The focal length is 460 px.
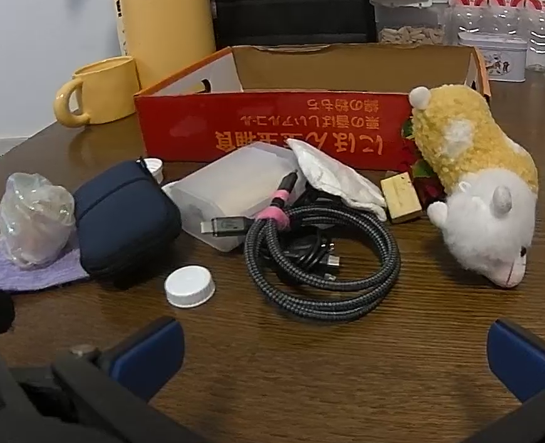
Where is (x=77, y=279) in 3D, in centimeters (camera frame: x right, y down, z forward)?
(-13.6, 4.0, 30.2)

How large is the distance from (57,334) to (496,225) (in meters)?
0.26

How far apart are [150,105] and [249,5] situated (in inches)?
15.08

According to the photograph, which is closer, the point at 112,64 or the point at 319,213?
the point at 319,213

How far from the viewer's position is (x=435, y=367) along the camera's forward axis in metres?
0.21

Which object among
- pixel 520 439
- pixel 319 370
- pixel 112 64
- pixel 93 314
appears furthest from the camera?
pixel 112 64

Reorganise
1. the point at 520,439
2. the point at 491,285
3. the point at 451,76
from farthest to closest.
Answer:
the point at 451,76
the point at 491,285
the point at 520,439

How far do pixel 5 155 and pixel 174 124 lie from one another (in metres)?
0.34

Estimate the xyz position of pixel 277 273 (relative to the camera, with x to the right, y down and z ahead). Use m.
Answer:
(0.003, 0.031, 0.278)

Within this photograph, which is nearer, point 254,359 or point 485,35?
point 254,359

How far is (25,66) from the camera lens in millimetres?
1084

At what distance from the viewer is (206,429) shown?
19.7 cm

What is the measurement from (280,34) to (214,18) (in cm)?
12.4

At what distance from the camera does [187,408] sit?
20.9 centimetres

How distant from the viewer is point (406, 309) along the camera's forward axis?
0.25 metres

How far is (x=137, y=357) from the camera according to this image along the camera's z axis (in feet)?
0.35

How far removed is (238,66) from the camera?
2.042ft

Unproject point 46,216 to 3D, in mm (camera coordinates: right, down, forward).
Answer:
(-164, -3, 309)

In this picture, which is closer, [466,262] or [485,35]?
[466,262]

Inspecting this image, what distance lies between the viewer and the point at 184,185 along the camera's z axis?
0.32 meters

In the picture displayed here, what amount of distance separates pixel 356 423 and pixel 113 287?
0.603 feet

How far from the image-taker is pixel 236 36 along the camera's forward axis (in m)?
0.75

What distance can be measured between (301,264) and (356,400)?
3.58 inches
